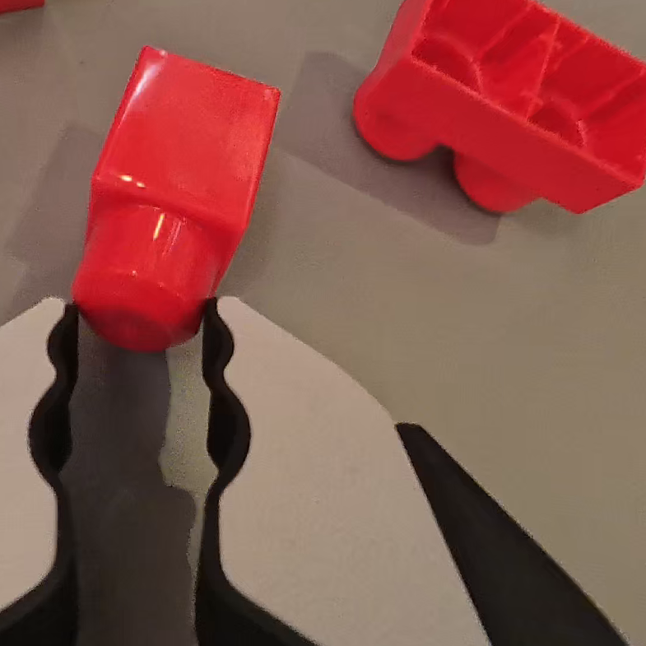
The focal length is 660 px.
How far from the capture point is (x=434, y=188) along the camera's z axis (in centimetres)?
20.4

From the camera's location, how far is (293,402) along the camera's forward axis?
9.9 centimetres

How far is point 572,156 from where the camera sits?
6.82 inches

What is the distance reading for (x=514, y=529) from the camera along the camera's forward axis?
0.085 meters

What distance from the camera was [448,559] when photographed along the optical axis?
7.9 centimetres

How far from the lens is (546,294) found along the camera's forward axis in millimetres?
213
